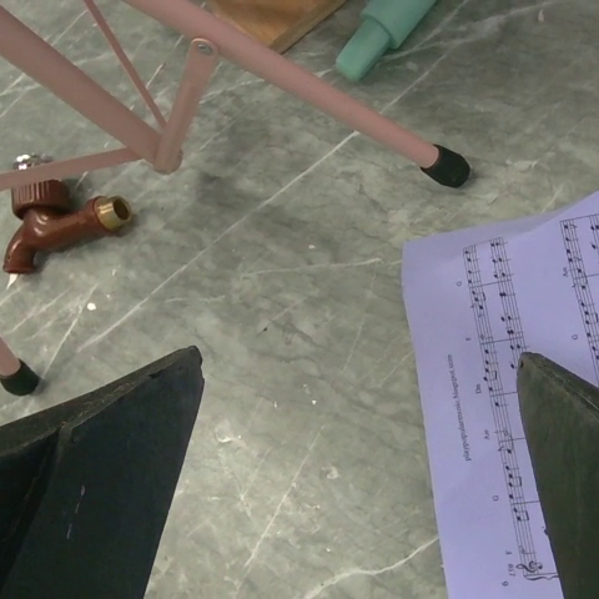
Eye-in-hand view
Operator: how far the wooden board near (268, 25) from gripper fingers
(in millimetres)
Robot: 327 millimetres
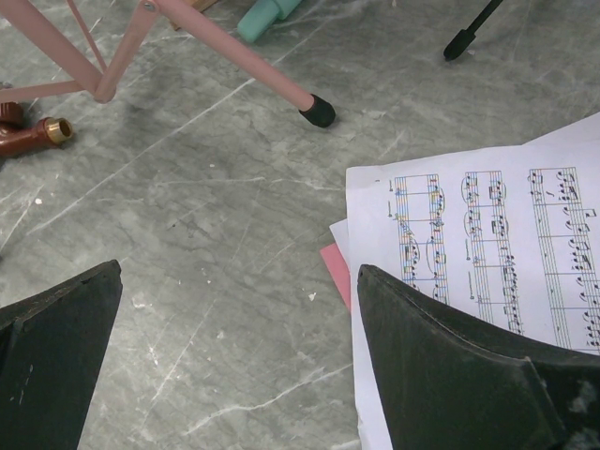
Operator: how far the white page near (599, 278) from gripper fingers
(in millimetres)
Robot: 240 millimetres
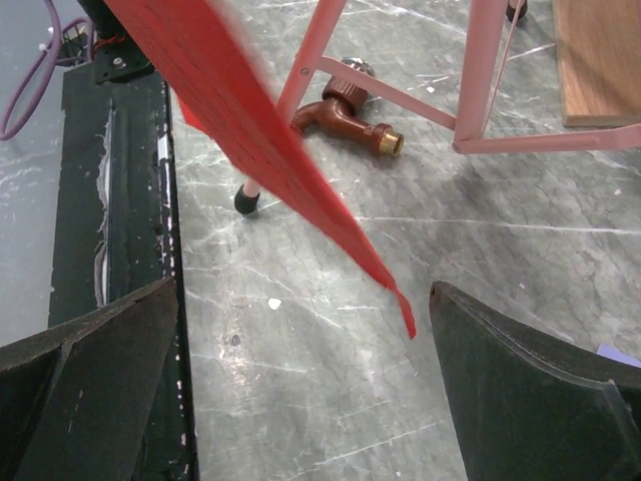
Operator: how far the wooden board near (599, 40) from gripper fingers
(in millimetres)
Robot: 392 millimetres
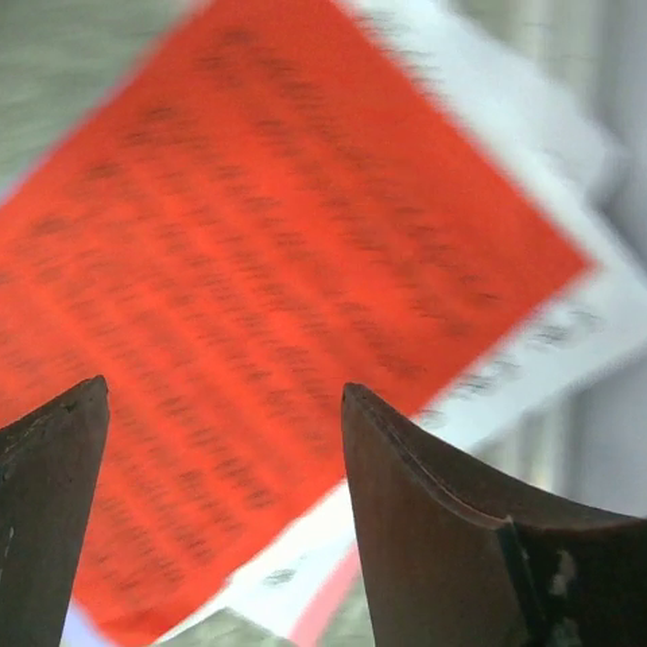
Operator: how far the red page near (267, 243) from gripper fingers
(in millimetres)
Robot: 142 millimetres
